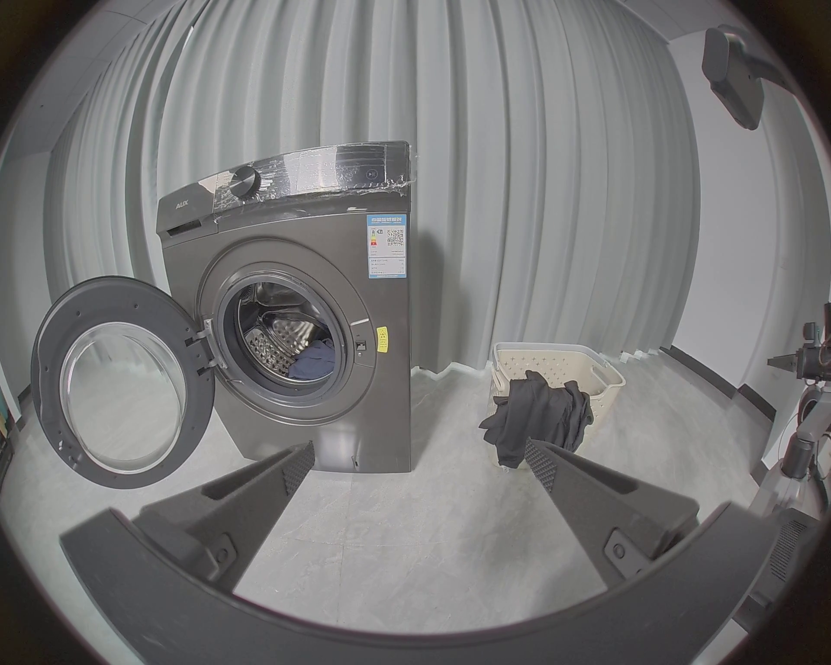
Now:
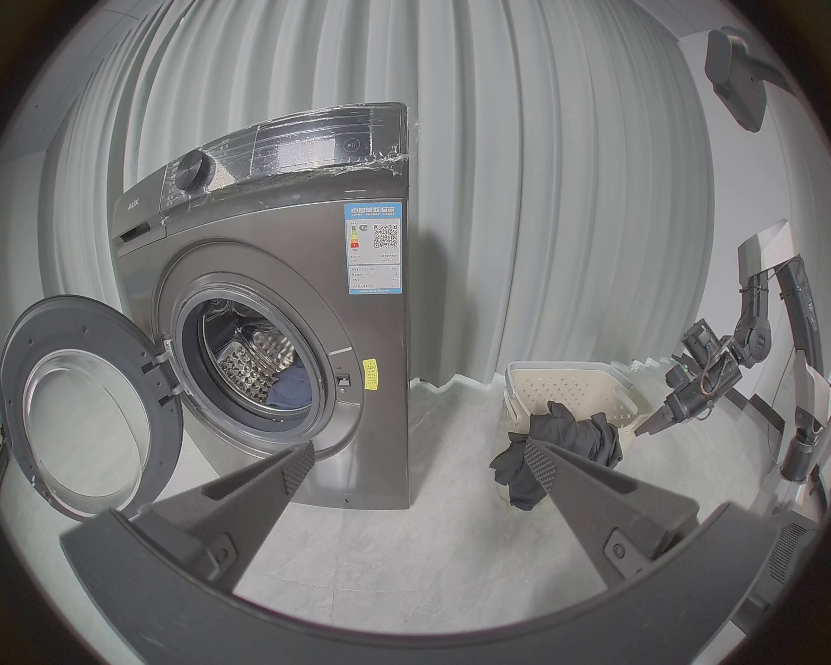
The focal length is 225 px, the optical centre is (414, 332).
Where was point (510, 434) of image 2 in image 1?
[495, 398]
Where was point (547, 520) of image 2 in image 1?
[534, 485]
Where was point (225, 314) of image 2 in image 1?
[250, 303]
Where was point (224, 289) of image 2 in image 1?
[269, 274]
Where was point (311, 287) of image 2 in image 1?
[340, 273]
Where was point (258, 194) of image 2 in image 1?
[302, 204]
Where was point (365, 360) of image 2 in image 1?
[379, 328]
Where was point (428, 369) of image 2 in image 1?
[427, 355]
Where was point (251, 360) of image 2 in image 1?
[271, 345]
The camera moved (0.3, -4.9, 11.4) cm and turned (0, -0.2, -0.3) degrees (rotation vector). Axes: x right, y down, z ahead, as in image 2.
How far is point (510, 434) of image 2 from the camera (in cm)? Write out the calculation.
Same point in image 1: (495, 398)
Lens distortion: too large to triangulate
Depth ≈ 43.8 cm
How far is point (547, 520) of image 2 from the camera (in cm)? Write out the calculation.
Same point in image 1: (534, 485)
Lens distortion: too large to triangulate
Depth ≈ 46.2 cm
